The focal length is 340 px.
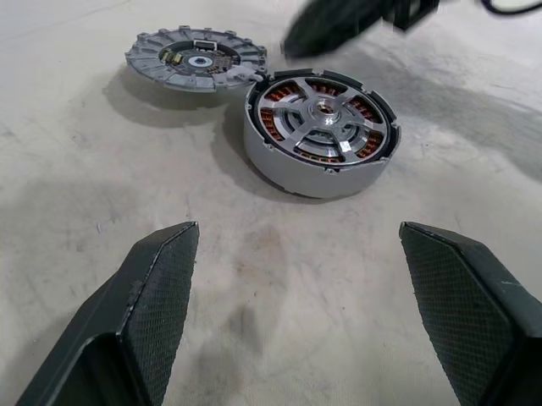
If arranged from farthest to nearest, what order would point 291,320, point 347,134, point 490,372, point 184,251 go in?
point 347,134 → point 291,320 → point 184,251 → point 490,372

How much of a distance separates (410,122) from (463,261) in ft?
0.51

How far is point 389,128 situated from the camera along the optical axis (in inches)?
6.37

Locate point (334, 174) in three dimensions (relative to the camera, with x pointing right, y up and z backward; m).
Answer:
(0.027, 0.012, -0.139)

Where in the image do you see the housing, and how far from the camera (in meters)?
(288, 169), 0.141 meters

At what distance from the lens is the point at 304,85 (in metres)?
0.17

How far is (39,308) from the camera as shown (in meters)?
0.11

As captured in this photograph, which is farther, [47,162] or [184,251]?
[47,162]

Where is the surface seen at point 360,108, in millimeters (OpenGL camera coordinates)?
(45, 48, -168)

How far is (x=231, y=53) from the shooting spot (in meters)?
0.18

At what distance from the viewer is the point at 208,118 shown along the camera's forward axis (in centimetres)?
17.7

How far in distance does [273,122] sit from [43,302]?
113 millimetres

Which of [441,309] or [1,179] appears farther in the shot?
[1,179]

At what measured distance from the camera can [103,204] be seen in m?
0.14

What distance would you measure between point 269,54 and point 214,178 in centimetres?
10.2

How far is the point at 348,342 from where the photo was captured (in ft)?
0.38

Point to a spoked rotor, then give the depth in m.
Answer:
(322, 127), 0.153 m

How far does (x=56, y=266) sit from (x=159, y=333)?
0.07 meters

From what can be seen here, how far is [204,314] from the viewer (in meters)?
0.12
